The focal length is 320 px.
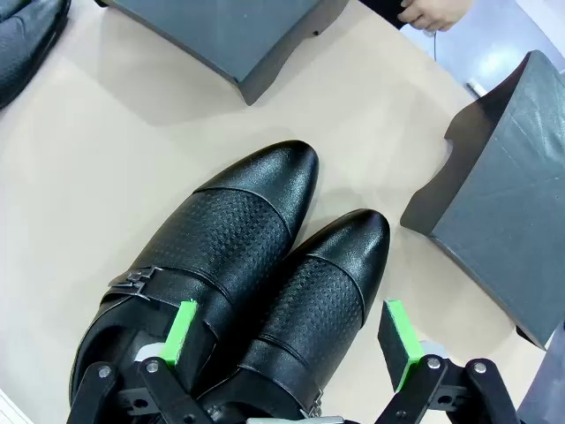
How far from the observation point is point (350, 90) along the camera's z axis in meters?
0.299

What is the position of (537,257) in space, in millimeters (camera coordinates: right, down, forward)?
(232, 36, 225)

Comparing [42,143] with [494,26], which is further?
[494,26]

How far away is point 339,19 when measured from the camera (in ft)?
1.024

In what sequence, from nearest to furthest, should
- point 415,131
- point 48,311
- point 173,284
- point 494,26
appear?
point 173,284 < point 48,311 < point 415,131 < point 494,26

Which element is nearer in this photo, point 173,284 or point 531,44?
point 173,284

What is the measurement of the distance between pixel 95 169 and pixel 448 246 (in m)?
0.303

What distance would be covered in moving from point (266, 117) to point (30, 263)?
0.847 feet

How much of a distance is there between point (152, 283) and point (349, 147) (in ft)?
0.680

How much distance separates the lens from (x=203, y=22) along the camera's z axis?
8.32 inches

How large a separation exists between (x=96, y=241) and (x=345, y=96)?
0.267 meters

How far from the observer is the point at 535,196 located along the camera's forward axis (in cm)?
22.4

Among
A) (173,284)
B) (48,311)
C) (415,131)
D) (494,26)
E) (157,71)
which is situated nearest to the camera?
(173,284)

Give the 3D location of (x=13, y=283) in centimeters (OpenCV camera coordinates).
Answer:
(-25.2, 6.1, 21.8)

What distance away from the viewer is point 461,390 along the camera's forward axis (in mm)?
80

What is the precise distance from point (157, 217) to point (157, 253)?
0.067 metres

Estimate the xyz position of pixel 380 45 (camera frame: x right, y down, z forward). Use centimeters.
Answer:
(11.0, -19.6, 31.5)

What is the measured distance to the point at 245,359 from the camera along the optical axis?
0.547ft

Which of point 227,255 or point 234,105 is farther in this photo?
point 234,105

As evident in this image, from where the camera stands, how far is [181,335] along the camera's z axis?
0.109m

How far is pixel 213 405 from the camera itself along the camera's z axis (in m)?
0.148

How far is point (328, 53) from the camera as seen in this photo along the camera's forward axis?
0.302 meters

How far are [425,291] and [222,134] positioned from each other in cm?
23.9
